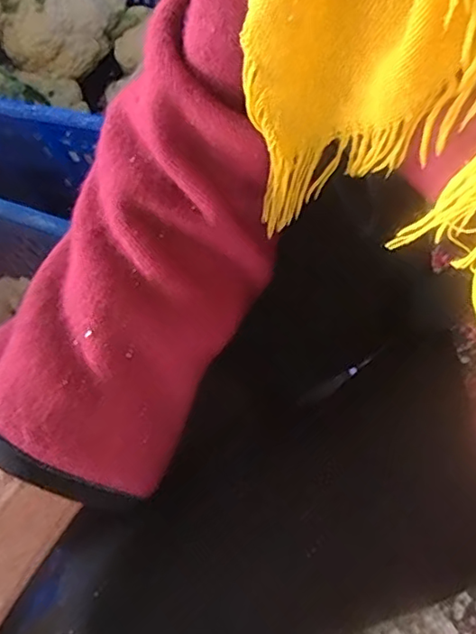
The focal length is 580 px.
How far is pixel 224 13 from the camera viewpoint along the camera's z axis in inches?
8.99

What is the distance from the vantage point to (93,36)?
719 millimetres

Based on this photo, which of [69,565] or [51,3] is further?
[51,3]

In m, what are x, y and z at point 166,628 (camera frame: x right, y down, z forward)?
(-0.036, 0.152, 0.310)

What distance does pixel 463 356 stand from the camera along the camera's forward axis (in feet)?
1.027

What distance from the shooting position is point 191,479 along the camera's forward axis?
1.086ft

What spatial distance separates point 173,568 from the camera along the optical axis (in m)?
0.318

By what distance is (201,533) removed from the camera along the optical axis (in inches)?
12.78

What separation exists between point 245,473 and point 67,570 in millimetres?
102

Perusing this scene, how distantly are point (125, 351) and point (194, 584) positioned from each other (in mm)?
133

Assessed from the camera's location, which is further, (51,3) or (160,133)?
(51,3)

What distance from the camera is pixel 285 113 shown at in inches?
9.16

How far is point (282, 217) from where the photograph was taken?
28.2cm

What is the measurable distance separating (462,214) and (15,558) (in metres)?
0.231

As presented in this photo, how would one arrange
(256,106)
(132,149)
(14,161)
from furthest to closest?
(14,161)
(132,149)
(256,106)

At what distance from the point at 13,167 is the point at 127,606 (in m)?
0.505

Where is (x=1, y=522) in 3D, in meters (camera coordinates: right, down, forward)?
(-0.101, 0.086, 0.260)

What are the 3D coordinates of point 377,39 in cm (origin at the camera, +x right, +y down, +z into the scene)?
(5.1, -10.3, 20.5)

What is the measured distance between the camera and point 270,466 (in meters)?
0.336

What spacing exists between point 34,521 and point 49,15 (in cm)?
64.4

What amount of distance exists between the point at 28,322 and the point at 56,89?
1.815ft

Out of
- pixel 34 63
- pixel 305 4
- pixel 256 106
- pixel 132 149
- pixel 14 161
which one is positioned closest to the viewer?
pixel 305 4

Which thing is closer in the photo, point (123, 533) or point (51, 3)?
point (123, 533)
